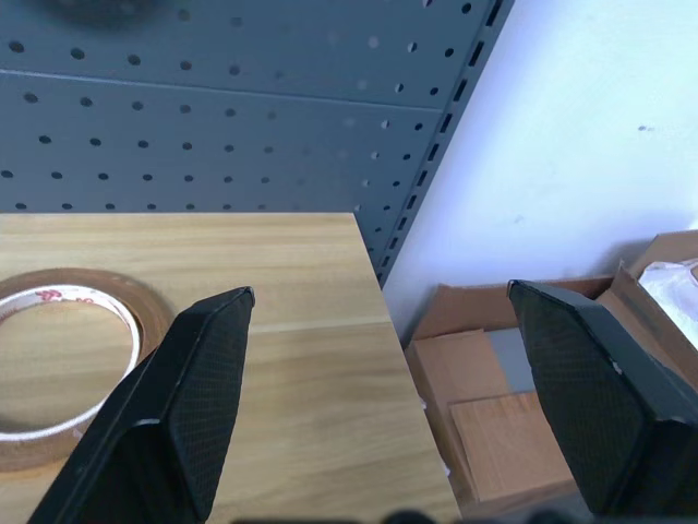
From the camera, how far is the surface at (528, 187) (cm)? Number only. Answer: 45.3
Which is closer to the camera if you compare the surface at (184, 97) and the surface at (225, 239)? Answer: surface at (184, 97)
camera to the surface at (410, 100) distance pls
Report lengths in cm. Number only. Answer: 27.9
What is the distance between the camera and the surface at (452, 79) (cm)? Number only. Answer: 27.3
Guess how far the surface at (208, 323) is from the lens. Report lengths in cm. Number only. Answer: 7.9
